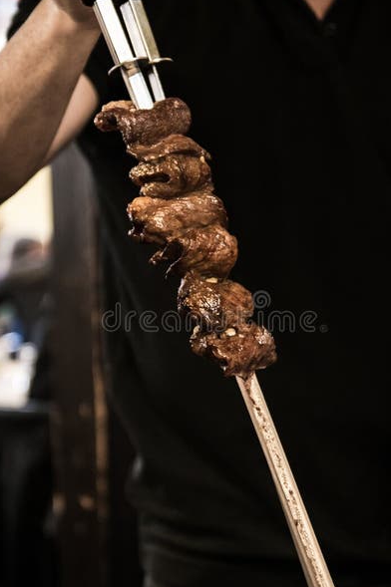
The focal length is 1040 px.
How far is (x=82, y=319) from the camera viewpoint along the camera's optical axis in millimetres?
2370

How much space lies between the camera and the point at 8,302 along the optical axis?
5.52 meters

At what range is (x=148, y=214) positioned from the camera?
0.86m

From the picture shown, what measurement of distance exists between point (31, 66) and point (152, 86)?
27 centimetres

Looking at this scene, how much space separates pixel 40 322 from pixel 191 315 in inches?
155

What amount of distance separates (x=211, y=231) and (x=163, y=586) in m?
0.69

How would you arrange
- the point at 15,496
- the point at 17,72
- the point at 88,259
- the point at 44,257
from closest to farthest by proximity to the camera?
1. the point at 17,72
2. the point at 88,259
3. the point at 15,496
4. the point at 44,257

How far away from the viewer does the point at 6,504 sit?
3.12m

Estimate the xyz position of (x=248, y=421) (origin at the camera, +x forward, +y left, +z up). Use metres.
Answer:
(1.34, -0.07, -0.17)

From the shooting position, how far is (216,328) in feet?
2.80

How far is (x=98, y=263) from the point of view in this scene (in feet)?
7.79

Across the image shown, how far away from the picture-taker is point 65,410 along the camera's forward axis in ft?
7.95

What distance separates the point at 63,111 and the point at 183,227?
0.38 metres

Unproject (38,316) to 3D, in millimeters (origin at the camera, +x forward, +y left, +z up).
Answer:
(5143, 777, -114)

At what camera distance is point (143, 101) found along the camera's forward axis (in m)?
0.86

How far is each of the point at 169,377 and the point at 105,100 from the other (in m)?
0.37

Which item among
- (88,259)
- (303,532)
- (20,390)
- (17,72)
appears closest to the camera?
(303,532)

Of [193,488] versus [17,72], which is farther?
[193,488]

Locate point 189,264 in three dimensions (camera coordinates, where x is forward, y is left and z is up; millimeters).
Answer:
(872, 5, 24)

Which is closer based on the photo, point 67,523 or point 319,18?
point 319,18

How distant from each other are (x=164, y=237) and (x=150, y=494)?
64cm

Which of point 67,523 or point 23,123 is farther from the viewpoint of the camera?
point 67,523

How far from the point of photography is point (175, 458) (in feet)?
4.47
